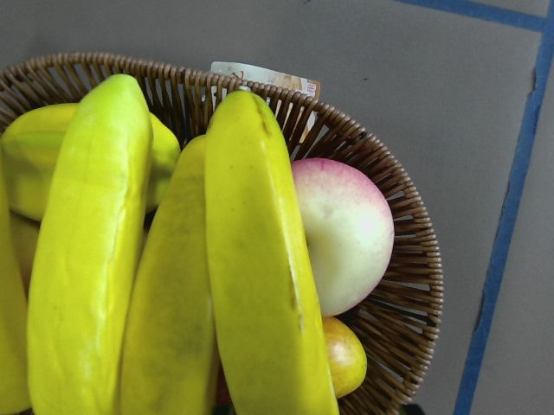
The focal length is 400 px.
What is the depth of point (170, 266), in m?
0.168
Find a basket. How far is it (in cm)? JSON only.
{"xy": [395, 323], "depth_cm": 23.4}
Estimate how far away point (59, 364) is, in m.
0.148
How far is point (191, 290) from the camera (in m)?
0.162
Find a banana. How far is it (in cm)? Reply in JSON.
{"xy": [266, 306], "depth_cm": 14.5}
